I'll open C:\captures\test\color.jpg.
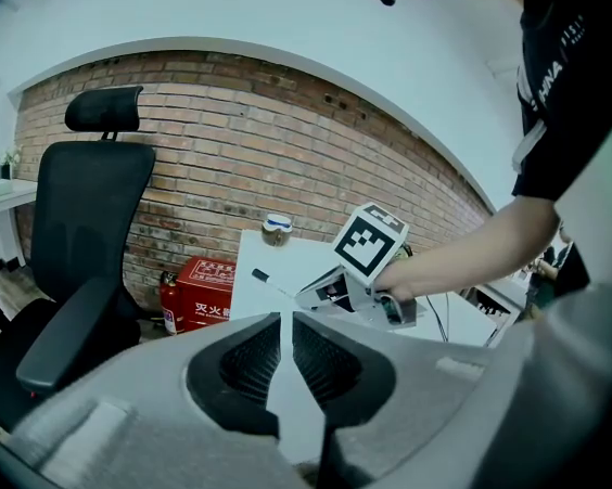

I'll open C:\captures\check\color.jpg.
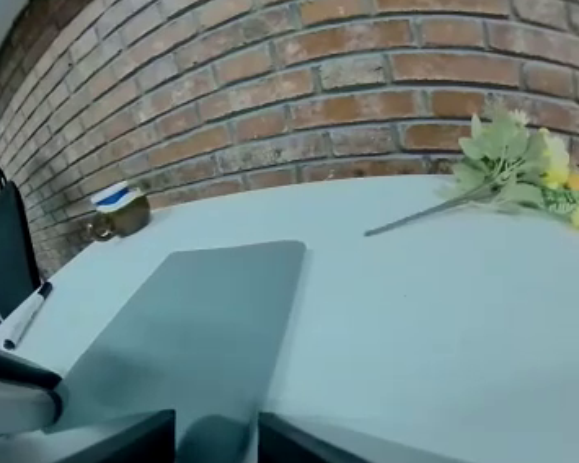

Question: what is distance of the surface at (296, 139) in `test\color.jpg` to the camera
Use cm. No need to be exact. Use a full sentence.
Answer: Looking through the camera, the surface at (296, 139) in `test\color.jpg` is about 62 centimetres away.

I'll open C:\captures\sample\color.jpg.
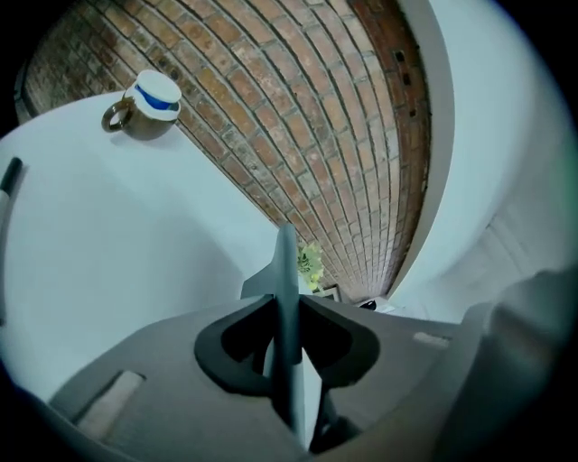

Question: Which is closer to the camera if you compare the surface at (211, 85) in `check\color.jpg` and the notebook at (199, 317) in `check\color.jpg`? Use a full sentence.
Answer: Checking the surface at (211, 85) in `check\color.jpg` against the notebook at (199, 317) in `check\color.jpg`, the one with less depth is the notebook at (199, 317) in `check\color.jpg`.

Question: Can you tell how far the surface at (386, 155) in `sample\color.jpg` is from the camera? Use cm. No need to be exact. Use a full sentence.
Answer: Relative to the camera, the surface at (386, 155) in `sample\color.jpg` sits at a depth of 40 centimetres.

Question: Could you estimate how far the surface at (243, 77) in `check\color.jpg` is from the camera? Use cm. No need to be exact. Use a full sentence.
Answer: The surface at (243, 77) in `check\color.jpg` is at a depth of 46 centimetres.

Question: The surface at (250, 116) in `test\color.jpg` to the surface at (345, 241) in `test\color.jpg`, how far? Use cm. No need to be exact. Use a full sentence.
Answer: Between the surface at (250, 116) in `test\color.jpg` and the surface at (345, 241) in `test\color.jpg`, the distance is 67 centimetres.

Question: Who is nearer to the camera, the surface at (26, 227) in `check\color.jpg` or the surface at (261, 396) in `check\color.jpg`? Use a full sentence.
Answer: When the surface at (26, 227) in `check\color.jpg` and the surface at (261, 396) in `check\color.jpg` are compared by distance to the camera, the closer is the surface at (261, 396) in `check\color.jpg`.

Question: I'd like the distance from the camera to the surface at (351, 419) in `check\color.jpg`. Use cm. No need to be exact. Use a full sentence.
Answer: The surface at (351, 419) in `check\color.jpg` appears at a camera distance of 10 centimetres.

